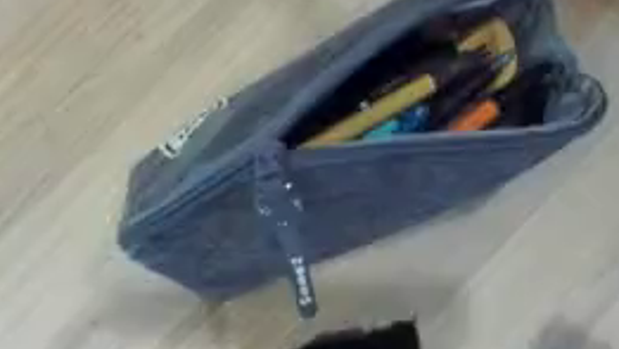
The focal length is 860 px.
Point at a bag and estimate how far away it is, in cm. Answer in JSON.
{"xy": [247, 205], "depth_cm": 36.5}
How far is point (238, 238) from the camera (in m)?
0.384
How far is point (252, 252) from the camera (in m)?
0.396
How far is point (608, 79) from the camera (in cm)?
47.3
